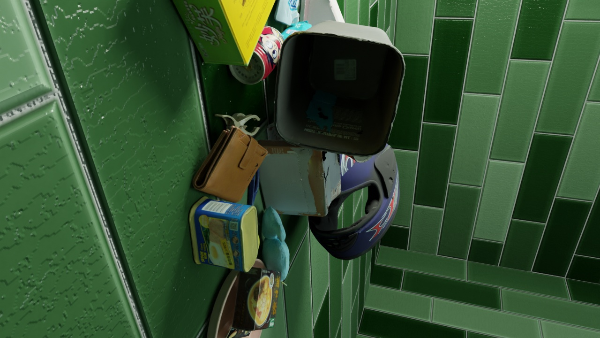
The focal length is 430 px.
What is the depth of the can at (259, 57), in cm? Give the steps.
Endpoints: (280, 33), (237, 80)
Real size: about 10.1 cm
Apparent size = sqrt((280 - 237)^2 + (80 - 33)^2) = 64 px
Distance from the camera = focal length * real size / apparent size = 430 * 10.1 / 64 = 67.9 cm
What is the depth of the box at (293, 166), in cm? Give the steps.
Endpoints: (274, 124), (275, 209)
Real size: about 16.8 cm
Apparent size = sqrt((275 - 274)^2 + (209 - 124)^2) = 85 px
Distance from the camera = focal length * real size / apparent size = 430 * 16.8 / 85 = 85.0 cm
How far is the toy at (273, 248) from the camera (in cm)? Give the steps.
Endpoints: (269, 207), (282, 281)
Real size: about 15.2 cm
Apparent size = sqrt((282 - 269)^2 + (281 - 207)^2) = 75 px
Distance from the camera = focal length * real size / apparent size = 430 * 15.2 / 75 = 87.1 cm
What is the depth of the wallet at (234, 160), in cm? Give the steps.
Endpoints: (248, 134), (212, 195)
Real size: about 10.8 cm
Apparent size = sqrt((248 - 212)^2 + (195 - 134)^2) = 71 px
Distance from the camera = focal length * real size / apparent size = 430 * 10.8 / 71 = 65.4 cm
